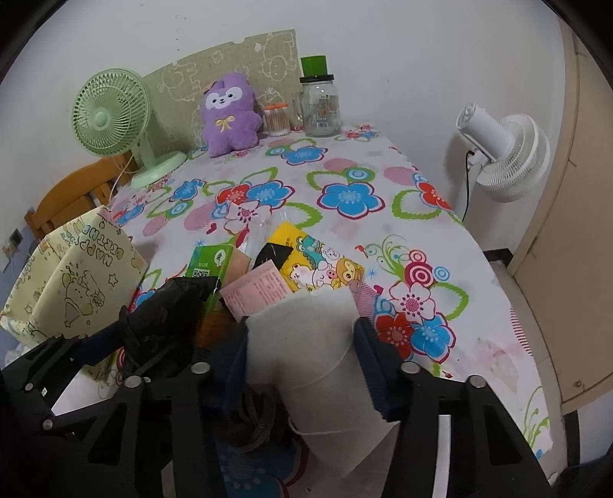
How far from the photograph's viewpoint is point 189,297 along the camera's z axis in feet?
0.43

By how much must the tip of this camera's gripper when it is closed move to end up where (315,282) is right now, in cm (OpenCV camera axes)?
(0.6, -2.3, 2.5)

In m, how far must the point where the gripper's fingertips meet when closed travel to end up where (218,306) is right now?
0.06

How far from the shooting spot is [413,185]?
0.28 metres

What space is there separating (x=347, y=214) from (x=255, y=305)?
0.16 meters

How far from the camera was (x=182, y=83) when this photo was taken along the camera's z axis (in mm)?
430

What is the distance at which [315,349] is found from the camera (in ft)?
0.36

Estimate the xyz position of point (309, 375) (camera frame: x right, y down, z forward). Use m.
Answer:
(0.002, 0.055, 0.107)

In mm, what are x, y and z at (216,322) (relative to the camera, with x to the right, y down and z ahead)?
(-57, 39, 142)

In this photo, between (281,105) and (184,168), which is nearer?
(281,105)

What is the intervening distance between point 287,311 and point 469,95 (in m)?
0.80

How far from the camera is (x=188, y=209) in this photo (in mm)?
319

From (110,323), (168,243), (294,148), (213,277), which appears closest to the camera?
(213,277)

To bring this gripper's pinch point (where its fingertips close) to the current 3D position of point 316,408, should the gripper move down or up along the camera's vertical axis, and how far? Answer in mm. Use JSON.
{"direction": "down", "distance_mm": 38}

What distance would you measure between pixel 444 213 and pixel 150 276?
0.35 meters

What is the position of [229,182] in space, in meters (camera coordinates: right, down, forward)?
(-0.122, -0.130, 0.356)

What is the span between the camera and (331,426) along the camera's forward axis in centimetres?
10.1

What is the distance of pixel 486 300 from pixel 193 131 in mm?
730

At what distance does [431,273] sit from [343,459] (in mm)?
161

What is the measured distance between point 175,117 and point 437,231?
27.08 inches

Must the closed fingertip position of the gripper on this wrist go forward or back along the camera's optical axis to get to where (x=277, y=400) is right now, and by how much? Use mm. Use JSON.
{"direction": "back", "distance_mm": 18}

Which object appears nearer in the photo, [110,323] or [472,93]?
[110,323]

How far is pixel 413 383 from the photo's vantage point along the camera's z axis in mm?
65

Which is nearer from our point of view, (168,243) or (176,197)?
(168,243)

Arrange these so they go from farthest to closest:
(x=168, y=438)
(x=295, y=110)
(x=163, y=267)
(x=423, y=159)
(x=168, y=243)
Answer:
1. (x=423, y=159)
2. (x=295, y=110)
3. (x=168, y=243)
4. (x=163, y=267)
5. (x=168, y=438)

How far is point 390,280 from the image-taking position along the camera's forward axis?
0.612 feet

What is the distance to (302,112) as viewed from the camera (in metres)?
0.43
